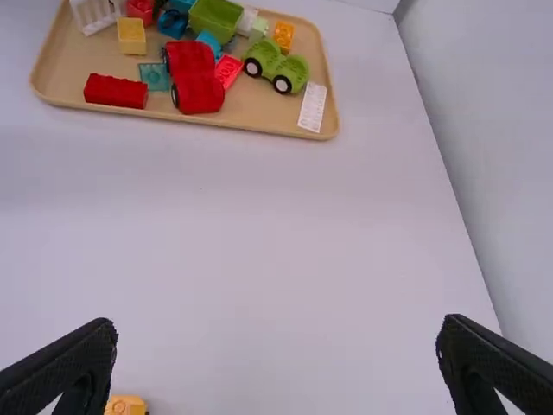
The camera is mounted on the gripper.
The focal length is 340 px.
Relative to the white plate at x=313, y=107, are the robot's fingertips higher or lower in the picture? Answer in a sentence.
In the picture, the robot's fingertips appear lower than the white plate at x=313, y=107.
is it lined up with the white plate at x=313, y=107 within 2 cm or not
Nope
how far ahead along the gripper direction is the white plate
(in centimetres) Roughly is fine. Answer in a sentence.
The forward offset of the white plate from the gripper's fingertips along the gripper's axis is 42 cm.
